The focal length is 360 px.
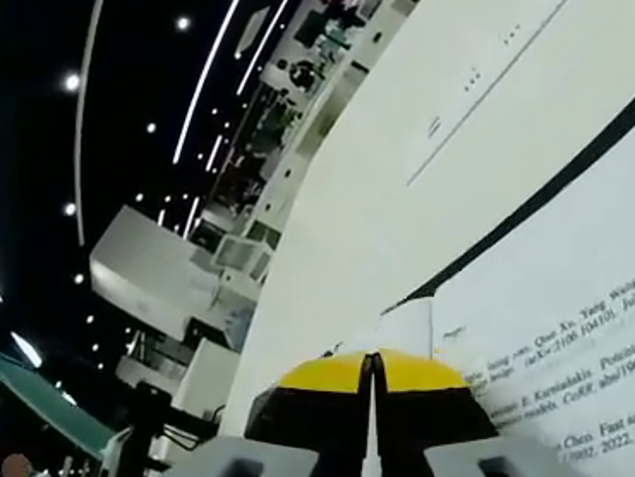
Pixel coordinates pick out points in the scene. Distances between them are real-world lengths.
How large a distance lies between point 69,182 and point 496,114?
4188 mm

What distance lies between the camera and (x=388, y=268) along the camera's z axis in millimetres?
209

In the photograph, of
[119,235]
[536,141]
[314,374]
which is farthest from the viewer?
[119,235]

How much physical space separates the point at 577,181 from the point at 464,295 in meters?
0.055

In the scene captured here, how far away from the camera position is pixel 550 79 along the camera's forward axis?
128mm

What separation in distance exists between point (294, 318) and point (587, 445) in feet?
1.053

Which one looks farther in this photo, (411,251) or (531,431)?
(411,251)

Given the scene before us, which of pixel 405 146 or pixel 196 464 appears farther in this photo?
pixel 405 146

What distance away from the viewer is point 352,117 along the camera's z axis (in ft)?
2.131

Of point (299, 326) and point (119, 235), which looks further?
point (119, 235)

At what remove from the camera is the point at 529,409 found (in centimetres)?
7.1

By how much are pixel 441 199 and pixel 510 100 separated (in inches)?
2.56

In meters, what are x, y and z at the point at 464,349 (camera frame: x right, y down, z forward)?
(0.046, 0.037, 0.106)

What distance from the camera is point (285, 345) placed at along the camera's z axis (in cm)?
33.9

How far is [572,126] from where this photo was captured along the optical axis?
0.105 m

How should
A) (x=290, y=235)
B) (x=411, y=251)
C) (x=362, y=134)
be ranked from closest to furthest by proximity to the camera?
(x=411, y=251) < (x=362, y=134) < (x=290, y=235)

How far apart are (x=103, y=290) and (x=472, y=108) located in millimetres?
5108

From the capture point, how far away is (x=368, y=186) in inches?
13.14

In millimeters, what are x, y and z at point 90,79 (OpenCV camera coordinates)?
(-2114, -1327, 2577)

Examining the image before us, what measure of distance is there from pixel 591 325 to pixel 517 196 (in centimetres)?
7.1

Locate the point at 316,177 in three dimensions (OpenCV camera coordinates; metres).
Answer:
(-0.002, -0.116, 0.689)

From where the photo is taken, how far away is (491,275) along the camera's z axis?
109mm

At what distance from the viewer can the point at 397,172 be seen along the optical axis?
272 millimetres
